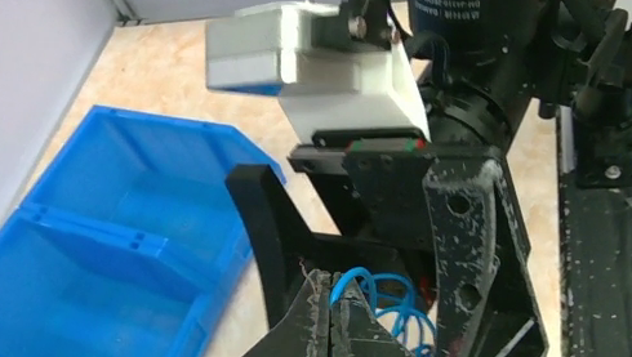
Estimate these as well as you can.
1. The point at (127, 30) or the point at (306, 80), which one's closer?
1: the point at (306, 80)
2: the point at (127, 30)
1
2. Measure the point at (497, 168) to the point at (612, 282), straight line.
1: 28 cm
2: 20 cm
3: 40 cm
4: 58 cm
3
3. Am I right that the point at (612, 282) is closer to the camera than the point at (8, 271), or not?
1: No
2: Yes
2
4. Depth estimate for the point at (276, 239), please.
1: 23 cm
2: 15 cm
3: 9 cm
1
